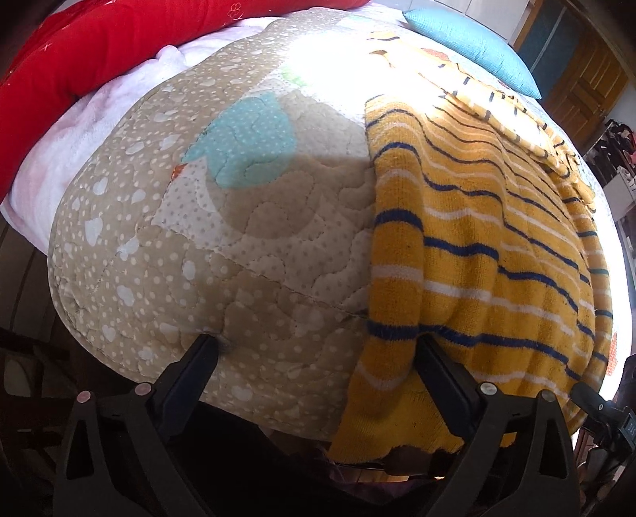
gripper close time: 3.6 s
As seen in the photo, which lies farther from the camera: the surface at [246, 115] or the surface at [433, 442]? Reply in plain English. Of the surface at [246, 115] and the surface at [433, 442], the more remote from the camera is the surface at [246, 115].
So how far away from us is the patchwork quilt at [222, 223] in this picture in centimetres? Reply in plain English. Looking through the camera, the patchwork quilt at [222, 223] is about 10.2 cm away.
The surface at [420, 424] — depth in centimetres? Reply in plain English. Along the camera's viewing axis, the surface at [420, 424] is 9.0 cm out.
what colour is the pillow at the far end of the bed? light blue
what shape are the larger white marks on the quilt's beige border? hearts
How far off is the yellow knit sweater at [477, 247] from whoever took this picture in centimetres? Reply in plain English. The distance from the camera to the yellow knit sweater at [477, 247] comes out to 10.0 cm.
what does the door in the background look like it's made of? wood
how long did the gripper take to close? 3.6 s
